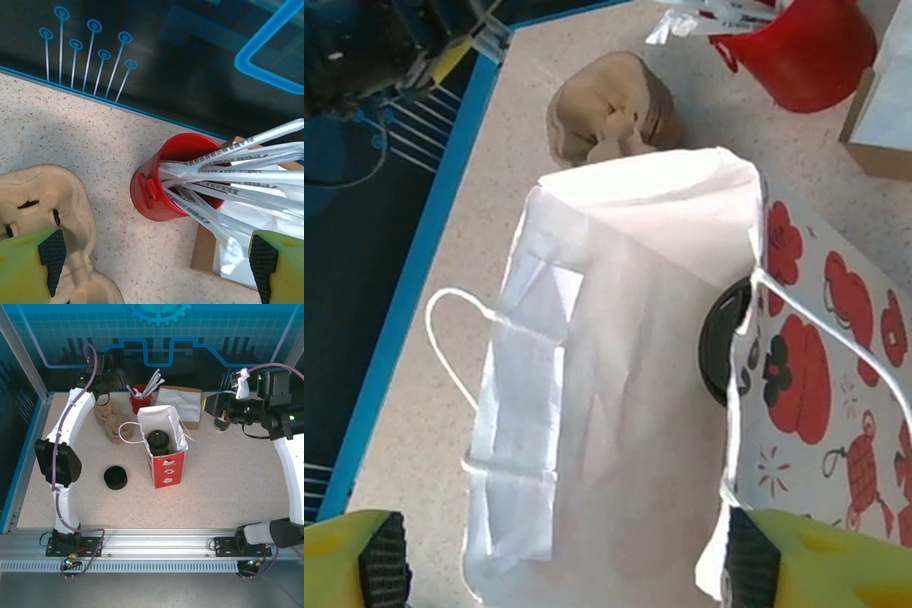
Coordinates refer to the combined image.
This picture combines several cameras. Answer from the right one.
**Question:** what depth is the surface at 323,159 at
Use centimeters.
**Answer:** roughly 81.3 cm

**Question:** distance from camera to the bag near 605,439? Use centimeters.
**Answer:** roughly 37.8 cm

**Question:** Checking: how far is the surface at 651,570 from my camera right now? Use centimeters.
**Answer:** roughly 39.2 cm

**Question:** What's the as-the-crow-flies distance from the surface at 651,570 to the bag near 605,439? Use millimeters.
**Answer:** roughly 84 mm

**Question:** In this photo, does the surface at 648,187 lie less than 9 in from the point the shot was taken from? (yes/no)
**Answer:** no

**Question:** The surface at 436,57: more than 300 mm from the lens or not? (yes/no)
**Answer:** yes

